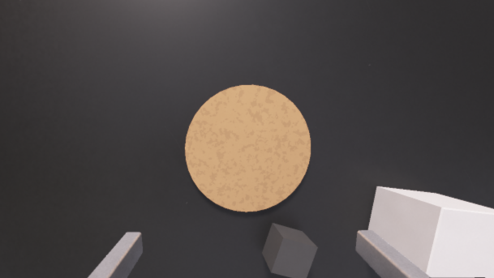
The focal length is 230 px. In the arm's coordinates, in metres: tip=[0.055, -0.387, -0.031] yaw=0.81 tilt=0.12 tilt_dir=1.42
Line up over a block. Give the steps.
Block: pixel (289, 252)
Where the gripper would land: (236, 209)
Error right in the picture ≈ 0.032 m
Error up in the picture ≈ -0.023 m
Picture right, in the arm's axes = (cos(yaw), sin(yaw)) = (cos(0.81), sin(0.81)) = (0.689, 0.724)
Picture up, in the arm's axes = (-sin(yaw), cos(yaw)) = (-0.724, 0.689)
Move = error right * picture right + error up * picture up = 0.032 * (0.689, 0.724) + (-0.023) * (-0.724, 0.689) = (0.039, 0.007) m
Target = tip + move = (0.055, -0.387) + (0.039, 0.007) = (0.094, -0.380) m
Length of the move = sqrt(0.039^2 + 0.007^2) = 0.040 m
Lined up before the move (within 0.02 m)? 0.040 >= 0.02, so no
